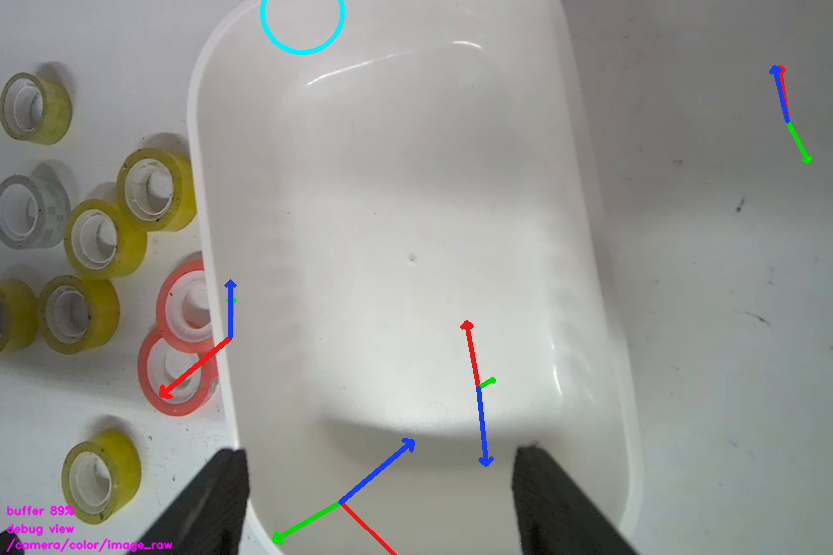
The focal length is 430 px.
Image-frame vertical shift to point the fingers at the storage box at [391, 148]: up
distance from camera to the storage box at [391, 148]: 23.7cm
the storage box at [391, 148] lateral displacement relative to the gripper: right by 0.9cm
